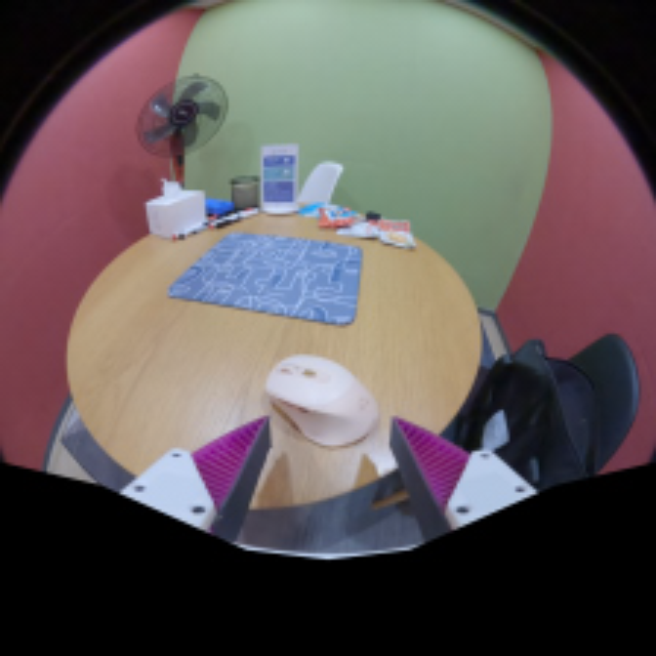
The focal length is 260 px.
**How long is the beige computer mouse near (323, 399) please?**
10.2 centimeters

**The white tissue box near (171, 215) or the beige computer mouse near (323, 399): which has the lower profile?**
the beige computer mouse

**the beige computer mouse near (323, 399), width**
6.3 centimeters

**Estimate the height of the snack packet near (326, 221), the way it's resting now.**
2.5 centimeters

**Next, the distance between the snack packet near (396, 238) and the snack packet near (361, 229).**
8.7 centimeters

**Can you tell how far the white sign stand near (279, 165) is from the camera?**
56.7 centimeters

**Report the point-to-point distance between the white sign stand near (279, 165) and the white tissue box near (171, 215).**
30.5 centimeters

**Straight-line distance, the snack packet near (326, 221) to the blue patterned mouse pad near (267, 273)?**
26.2 centimeters

